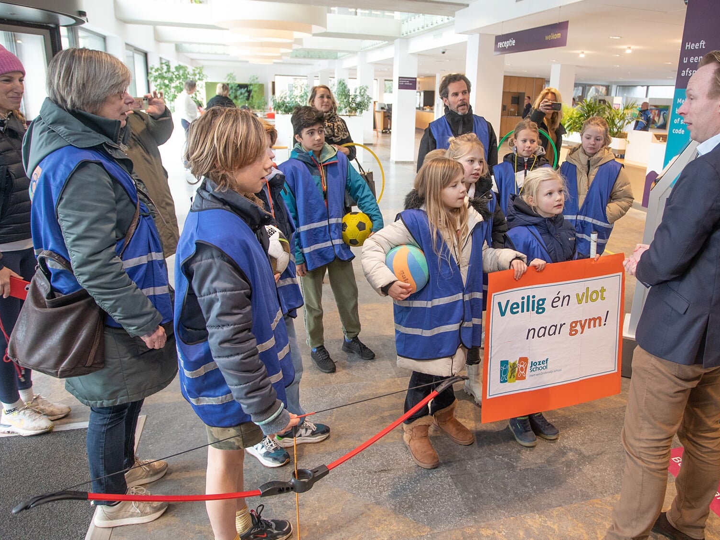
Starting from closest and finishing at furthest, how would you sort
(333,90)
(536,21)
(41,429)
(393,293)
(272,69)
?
1. (393,293)
2. (41,429)
3. (536,21)
4. (333,90)
5. (272,69)

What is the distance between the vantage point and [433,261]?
87.5 inches

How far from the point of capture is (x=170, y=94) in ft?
46.9

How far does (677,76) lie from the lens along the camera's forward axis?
5330mm

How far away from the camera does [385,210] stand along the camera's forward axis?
7919 millimetres

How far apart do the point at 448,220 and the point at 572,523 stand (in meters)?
1.35

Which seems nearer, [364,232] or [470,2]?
[364,232]

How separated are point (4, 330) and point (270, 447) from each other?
53.7 inches

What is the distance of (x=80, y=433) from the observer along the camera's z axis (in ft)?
8.83

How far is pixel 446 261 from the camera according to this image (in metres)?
2.23

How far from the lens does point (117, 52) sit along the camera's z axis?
12.4m

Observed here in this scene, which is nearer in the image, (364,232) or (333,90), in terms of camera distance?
(364,232)

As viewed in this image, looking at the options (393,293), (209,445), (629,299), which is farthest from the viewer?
(629,299)

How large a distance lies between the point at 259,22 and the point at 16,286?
381 inches

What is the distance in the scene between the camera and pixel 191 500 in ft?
4.82

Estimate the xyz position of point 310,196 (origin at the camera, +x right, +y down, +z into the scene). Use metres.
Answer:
(-0.30, -0.44, 3.12)

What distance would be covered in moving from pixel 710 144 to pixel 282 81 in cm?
3651

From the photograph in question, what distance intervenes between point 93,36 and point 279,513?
12.7 m

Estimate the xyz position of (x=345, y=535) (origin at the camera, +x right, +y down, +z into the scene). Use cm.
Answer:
(-6, 104, 203)

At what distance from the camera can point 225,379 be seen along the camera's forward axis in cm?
153

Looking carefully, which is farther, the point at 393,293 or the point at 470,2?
the point at 470,2

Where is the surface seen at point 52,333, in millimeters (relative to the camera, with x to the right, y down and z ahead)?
(-1012, 209, 1731)

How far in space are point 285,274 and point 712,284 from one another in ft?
5.46
